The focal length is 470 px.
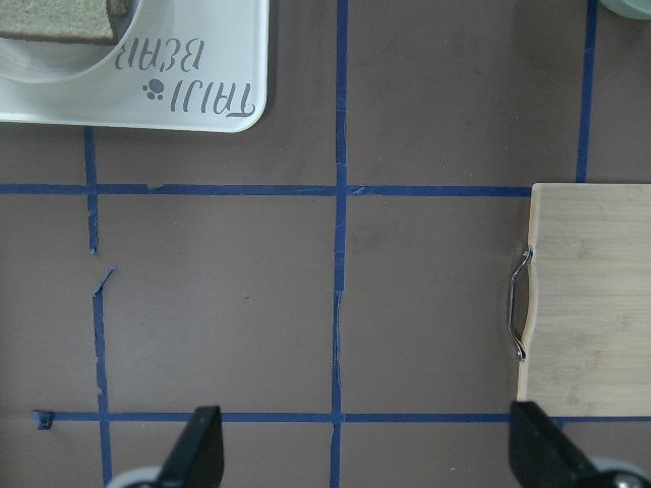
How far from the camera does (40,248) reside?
1.530 feet

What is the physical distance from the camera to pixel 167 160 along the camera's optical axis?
0.46 metres

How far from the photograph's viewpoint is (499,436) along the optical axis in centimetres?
50.0

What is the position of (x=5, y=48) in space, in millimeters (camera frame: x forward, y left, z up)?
(443, 305, 185)

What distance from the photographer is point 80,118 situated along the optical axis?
1.479 ft

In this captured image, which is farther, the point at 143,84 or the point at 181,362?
the point at 181,362

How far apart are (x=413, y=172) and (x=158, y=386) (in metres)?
0.34

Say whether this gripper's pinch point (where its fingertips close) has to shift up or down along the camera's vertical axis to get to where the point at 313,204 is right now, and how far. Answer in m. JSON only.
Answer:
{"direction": "up", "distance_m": 0.096}

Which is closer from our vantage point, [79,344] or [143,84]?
[143,84]

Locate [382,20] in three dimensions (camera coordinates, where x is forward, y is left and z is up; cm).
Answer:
(44.4, -5.2, 21.0)

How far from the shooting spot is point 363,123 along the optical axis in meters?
0.46

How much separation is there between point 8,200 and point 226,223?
0.21m

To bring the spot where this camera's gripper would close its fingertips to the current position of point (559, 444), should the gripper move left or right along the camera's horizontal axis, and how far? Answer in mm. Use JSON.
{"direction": "right", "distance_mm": 46}

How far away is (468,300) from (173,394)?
31.9cm

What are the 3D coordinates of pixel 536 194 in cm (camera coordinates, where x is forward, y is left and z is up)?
(45.7, -20.2, 4.8)

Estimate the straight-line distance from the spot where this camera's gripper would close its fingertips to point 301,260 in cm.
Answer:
31.8

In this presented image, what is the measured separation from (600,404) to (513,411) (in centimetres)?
42.1

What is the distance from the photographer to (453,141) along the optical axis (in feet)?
1.51

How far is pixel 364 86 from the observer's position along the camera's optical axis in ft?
1.48

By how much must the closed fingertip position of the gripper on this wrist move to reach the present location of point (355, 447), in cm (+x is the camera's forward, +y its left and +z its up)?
(34.0, -1.8, -15.8)

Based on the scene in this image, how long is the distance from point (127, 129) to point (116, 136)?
0.01m

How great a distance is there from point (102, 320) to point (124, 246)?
0.08 m

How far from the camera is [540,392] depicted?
47.9cm

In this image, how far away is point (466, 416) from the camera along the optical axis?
49.6 centimetres

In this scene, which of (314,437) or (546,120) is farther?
(314,437)
